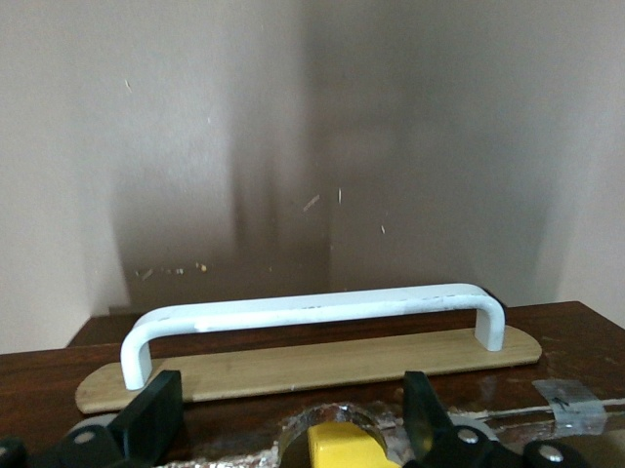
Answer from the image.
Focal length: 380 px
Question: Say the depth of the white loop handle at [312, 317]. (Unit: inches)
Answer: 6.2

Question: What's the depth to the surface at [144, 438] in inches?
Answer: 4.8

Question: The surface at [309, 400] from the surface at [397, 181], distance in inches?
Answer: 7.6

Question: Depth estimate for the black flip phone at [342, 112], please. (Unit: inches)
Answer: not found

